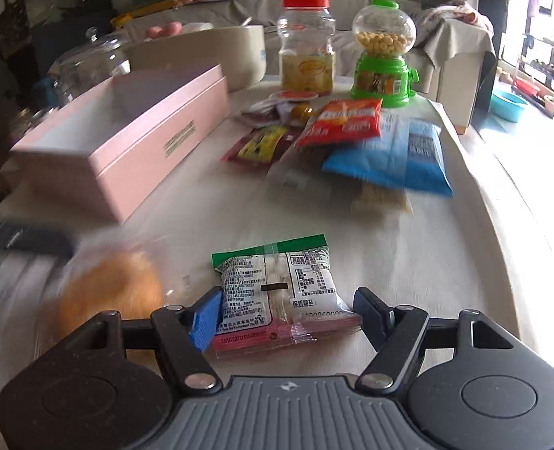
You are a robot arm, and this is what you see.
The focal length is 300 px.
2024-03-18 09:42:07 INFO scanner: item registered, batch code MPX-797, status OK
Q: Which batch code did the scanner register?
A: The scanner registered batch code MPX-797.
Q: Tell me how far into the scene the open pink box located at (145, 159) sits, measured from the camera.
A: 23.0 centimetres.
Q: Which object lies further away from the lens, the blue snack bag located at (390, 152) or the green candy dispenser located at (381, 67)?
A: The green candy dispenser.
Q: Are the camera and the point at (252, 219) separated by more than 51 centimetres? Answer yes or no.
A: No.
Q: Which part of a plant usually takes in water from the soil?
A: The roots
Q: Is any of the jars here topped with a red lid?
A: Yes, a clear jar at the back has a red lid.
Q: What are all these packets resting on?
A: A pale, light-coloured tabletop
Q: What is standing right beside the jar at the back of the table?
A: A green candy dispenser with a clear globe stands next to the jar.
